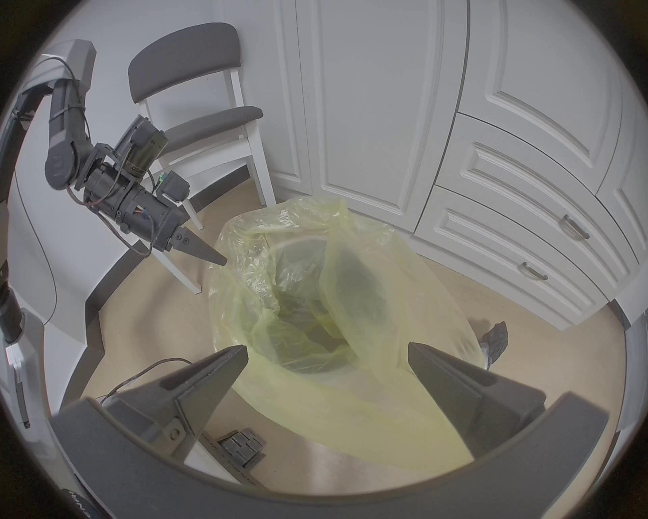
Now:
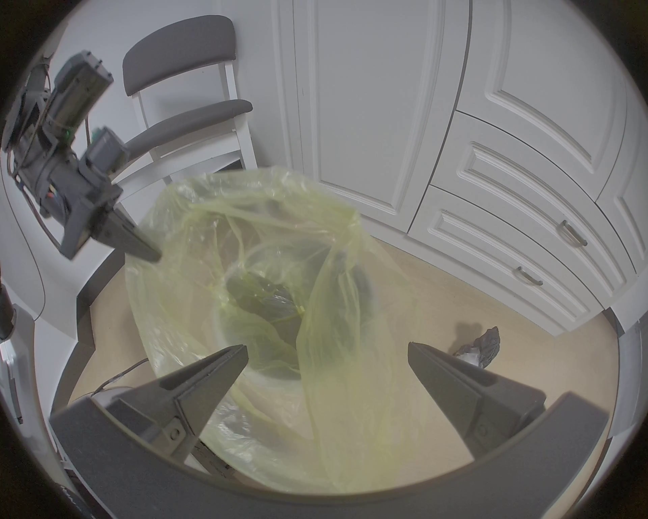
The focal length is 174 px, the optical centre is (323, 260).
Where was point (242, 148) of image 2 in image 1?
[253, 154]
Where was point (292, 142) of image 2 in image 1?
[298, 147]
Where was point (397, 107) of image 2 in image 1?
[401, 110]
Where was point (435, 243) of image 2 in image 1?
[441, 241]
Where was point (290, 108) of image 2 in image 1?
[295, 113]
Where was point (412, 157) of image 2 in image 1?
[417, 159]
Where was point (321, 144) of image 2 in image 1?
[328, 148]
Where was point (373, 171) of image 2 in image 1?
[379, 173]
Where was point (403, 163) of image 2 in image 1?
[408, 164]
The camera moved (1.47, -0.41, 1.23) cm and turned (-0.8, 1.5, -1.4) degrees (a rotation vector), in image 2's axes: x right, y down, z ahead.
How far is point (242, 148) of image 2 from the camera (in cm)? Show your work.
In image 1: (253, 154)
Lens distortion: too large to triangulate
Depth ≈ 29.6 cm
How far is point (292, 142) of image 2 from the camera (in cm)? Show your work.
In image 1: (298, 147)
Lens distortion: too large to triangulate
Depth ≈ 51.2 cm
